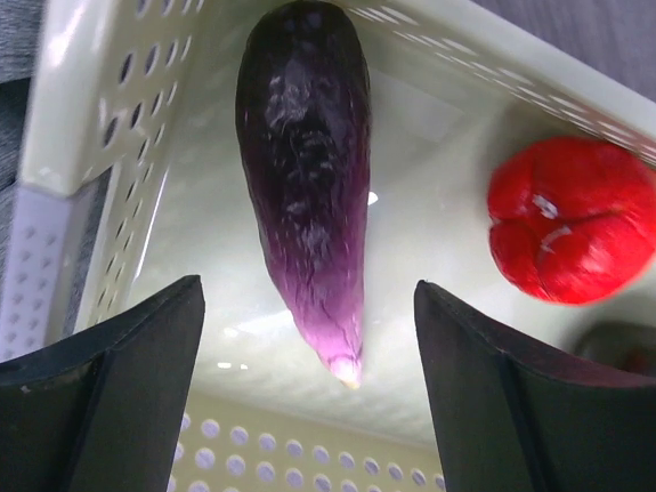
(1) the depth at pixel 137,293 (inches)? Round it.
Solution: about 8 inches
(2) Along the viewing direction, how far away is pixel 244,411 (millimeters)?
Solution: about 235 millimeters
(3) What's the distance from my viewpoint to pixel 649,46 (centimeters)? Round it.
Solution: about 16 centimeters
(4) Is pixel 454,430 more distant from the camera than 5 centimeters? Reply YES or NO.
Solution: YES
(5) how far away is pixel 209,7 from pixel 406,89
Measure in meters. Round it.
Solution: about 0.07 meters
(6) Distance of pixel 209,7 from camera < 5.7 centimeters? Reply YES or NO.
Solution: NO
